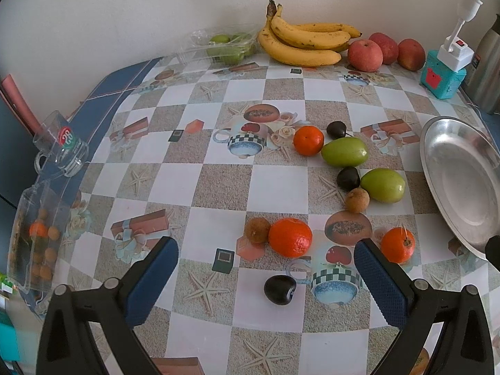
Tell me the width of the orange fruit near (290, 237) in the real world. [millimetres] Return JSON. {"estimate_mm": 38}
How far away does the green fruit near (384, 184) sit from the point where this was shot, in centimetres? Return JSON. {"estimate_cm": 19.6}
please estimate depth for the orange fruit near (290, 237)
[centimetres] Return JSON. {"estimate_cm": 17.5}
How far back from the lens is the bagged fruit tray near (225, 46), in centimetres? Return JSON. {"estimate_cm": 35.6}
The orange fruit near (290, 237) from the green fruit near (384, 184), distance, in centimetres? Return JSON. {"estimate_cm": 11.3}
